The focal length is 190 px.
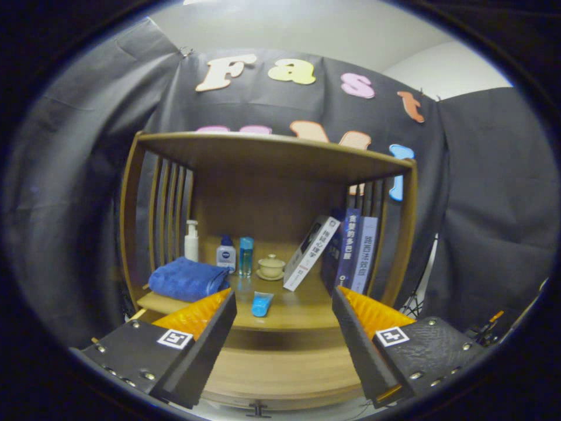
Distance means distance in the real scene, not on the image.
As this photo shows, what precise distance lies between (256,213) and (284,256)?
0.632 feet

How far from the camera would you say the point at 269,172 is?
0.566m

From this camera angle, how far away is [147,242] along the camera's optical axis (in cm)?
66.9

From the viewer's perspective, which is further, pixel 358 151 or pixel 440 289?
pixel 440 289

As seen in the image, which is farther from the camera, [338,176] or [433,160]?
[433,160]

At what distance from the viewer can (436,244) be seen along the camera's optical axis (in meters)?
0.800

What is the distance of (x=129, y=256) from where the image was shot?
0.276 metres

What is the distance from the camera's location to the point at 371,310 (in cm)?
9.6

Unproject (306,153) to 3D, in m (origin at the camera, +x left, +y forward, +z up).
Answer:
(-0.049, 0.354, 0.127)

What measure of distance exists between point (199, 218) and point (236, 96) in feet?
2.078

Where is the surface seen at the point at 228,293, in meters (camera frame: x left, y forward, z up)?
(0.042, 0.134, -0.075)

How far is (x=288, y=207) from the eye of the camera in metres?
0.644

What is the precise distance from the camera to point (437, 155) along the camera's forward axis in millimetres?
736

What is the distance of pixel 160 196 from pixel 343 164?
0.451m

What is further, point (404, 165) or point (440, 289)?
point (440, 289)

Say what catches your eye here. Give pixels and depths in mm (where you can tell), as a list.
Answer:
- white pump bottle (191,240): 511 mm
- blue translucent bottle (245,255): 543 mm
- folded blue towel (187,279): 358 mm
- pale lidded cup (271,266): 524 mm
- small dark handle (258,409)
- wooden cabinet (270,169): 529 mm

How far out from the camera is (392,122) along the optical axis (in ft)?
2.441

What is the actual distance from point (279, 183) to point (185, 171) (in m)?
0.310
